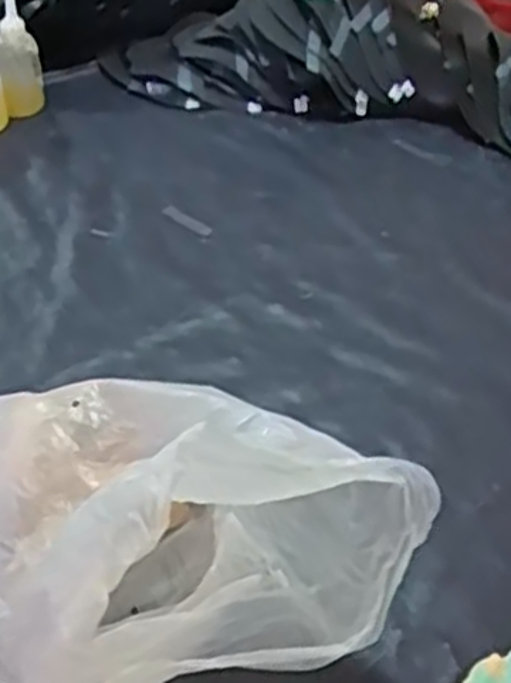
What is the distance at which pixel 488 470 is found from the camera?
723 millimetres

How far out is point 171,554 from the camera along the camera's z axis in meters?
0.607

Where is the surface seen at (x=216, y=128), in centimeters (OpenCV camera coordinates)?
(-5.1, -27.3, 112.1)

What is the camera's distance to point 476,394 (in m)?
0.791

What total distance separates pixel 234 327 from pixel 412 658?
1.135 feet

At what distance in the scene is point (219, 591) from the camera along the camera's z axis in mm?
513

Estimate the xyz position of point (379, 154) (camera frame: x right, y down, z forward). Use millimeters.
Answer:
(150, -228, 1082)

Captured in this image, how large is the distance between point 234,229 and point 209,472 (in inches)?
21.13

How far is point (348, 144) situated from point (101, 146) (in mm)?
306

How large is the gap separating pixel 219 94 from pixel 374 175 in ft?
0.821

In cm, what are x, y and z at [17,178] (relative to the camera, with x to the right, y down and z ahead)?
(-27.3, -18.8, 98.7)

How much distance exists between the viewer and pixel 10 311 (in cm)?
80.2

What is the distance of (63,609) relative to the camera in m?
0.419

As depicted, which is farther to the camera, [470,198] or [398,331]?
[470,198]

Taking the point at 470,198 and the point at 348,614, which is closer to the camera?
the point at 348,614

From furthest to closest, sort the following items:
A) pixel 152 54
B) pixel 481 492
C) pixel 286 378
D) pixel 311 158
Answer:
pixel 152 54
pixel 311 158
pixel 286 378
pixel 481 492

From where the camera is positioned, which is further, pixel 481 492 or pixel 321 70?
pixel 321 70

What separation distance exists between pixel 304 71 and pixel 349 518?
2.362 ft

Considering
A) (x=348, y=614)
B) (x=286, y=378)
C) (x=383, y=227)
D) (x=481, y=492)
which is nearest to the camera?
(x=348, y=614)

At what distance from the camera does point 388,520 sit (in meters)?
0.555

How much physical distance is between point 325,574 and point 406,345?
0.326 m

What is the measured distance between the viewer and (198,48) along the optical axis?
1.156m

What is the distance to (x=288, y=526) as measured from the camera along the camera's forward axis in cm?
56.5
